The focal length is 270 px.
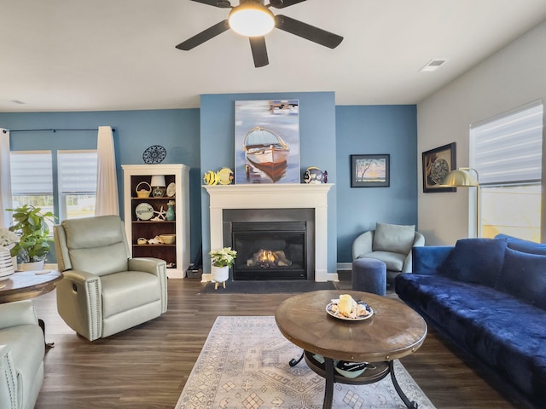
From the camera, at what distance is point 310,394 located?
1652 millimetres

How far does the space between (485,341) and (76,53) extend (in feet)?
13.9

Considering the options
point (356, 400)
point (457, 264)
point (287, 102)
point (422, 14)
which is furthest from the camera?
point (287, 102)

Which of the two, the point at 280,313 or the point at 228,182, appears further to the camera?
the point at 228,182

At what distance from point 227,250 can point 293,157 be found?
162cm

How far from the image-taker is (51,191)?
460 centimetres

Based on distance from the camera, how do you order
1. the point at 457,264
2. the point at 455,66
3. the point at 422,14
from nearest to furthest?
the point at 422,14 < the point at 457,264 < the point at 455,66

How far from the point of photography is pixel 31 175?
4.60 metres

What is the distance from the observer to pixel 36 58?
2.85m

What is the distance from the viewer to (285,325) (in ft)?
5.07

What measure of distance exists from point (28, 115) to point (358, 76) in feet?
17.7

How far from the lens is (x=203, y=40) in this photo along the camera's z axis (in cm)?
189

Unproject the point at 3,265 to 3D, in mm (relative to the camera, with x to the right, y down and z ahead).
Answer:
(-2061, 467, 2045)

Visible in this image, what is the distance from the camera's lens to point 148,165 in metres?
4.11

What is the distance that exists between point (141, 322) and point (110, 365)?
0.53m

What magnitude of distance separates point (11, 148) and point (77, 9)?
3850 mm

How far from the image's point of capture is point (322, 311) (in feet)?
5.65

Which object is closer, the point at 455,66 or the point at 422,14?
the point at 422,14

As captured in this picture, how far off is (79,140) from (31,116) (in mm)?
899

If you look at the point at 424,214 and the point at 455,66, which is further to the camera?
the point at 424,214

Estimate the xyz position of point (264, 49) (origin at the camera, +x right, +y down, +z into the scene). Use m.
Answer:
(-0.06, -1.18, 2.04)

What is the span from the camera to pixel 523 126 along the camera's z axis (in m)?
2.57

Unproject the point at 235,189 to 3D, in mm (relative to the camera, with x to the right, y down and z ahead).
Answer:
(-542, -213, 3812)
